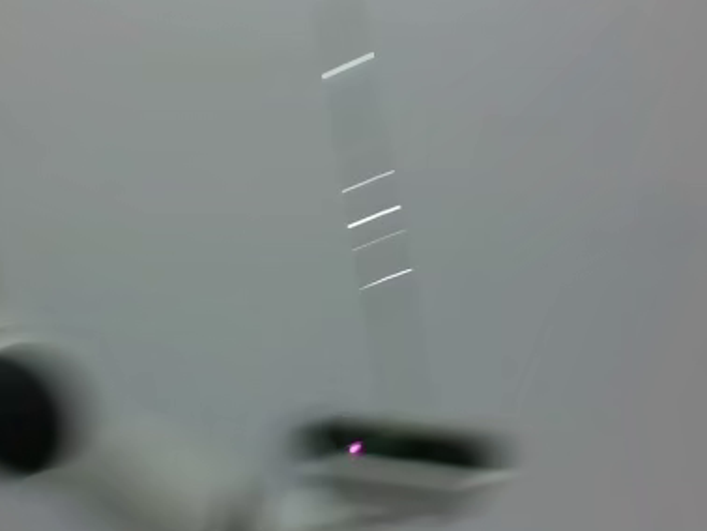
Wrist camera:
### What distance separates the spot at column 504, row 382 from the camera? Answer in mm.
Measured from the camera, the spot at column 504, row 382 is 836 mm away.

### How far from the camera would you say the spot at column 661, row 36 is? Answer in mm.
In camera coordinates, the spot at column 661, row 36 has a depth of 865 mm.

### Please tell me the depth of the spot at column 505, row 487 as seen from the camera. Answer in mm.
The estimated depth of the spot at column 505, row 487 from the camera is 827 mm.

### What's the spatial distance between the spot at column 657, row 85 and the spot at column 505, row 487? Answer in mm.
Between the spot at column 657, row 85 and the spot at column 505, row 487, the distance is 317 mm.

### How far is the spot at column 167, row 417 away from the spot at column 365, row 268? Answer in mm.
The vector from the spot at column 167, row 417 to the spot at column 365, row 268 has a length of 184 mm.

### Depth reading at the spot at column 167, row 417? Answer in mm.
The camera depth at the spot at column 167, row 417 is 830 mm.

